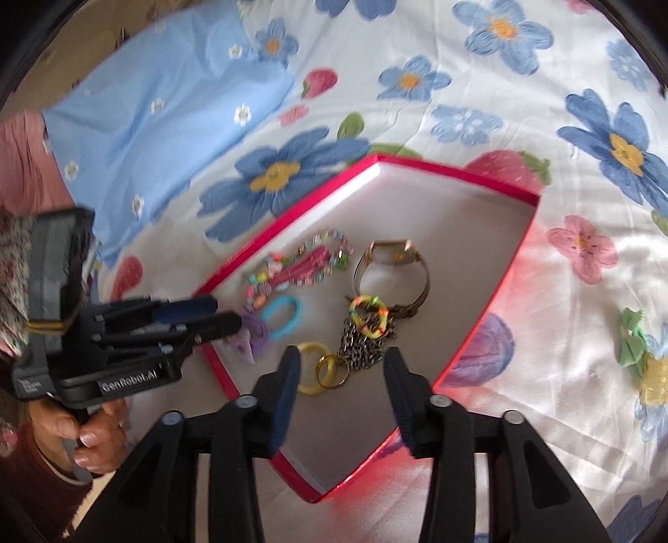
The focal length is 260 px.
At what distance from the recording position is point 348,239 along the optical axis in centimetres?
24.5

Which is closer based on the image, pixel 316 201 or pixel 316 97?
pixel 316 201

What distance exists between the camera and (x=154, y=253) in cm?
35.2

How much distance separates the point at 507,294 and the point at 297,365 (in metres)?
0.153

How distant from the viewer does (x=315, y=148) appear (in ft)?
1.242

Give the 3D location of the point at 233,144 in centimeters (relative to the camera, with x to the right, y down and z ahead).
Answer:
(-24.4, -32.7, 49.6)

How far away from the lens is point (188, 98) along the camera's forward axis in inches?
17.93

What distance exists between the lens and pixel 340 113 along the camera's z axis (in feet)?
1.363

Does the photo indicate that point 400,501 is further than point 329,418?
No

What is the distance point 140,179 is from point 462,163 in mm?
618

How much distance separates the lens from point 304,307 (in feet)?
0.677

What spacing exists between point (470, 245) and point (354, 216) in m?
0.125

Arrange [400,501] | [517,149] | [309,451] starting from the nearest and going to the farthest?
[400,501]
[309,451]
[517,149]

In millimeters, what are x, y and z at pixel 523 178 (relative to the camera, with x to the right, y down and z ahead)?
(213, -123, 220)

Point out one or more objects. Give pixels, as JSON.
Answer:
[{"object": "yellow ring", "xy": [311, 374]}]

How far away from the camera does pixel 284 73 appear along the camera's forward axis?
0.492m

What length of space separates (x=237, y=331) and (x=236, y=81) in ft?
2.101

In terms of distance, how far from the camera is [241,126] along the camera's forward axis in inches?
19.22
